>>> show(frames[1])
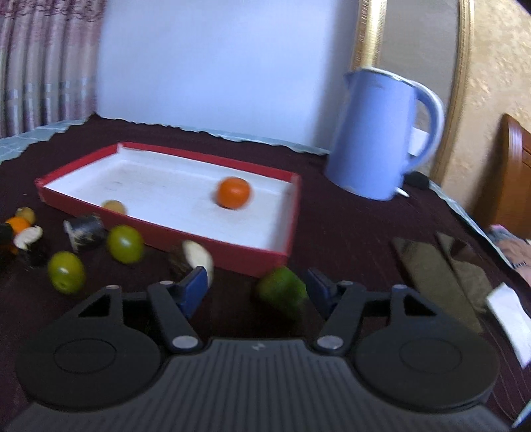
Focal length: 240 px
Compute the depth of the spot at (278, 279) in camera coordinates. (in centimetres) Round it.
17 centimetres.
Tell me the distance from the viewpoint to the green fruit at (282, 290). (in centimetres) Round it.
16 centimetres.
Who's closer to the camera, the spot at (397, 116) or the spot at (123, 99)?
The spot at (397, 116).
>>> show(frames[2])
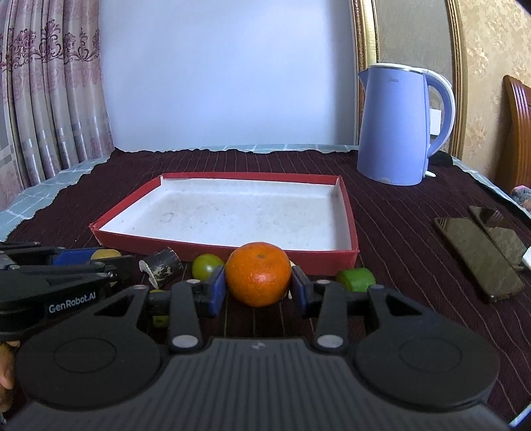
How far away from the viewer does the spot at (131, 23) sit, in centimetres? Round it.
80 centimetres.
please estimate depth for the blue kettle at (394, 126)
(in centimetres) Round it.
38 centimetres.
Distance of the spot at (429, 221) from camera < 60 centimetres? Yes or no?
Yes.
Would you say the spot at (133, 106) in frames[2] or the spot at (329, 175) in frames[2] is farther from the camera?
The spot at (133, 106) in frames[2].
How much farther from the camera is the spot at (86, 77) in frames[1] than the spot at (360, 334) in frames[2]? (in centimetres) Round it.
77 centimetres.
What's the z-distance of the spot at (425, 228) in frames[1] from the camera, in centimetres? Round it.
33 centimetres.
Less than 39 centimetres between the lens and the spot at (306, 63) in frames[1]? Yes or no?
No.
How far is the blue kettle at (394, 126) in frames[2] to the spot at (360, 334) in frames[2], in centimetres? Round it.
38 centimetres.
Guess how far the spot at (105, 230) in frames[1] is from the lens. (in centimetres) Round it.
22 centimetres.
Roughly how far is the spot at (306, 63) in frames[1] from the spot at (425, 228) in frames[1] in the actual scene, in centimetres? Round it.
68 centimetres.
